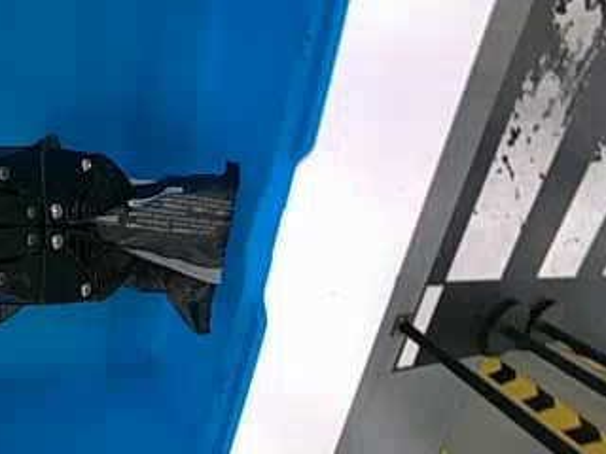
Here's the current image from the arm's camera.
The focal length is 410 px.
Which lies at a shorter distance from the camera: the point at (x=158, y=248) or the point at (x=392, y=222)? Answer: the point at (x=158, y=248)
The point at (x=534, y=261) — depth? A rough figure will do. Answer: around 85 in
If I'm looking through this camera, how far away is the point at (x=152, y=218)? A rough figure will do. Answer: around 7 in
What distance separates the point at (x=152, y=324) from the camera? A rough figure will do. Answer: around 10 in
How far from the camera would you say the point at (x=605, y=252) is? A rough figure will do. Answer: around 100 in
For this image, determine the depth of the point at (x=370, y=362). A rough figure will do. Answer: around 69 in
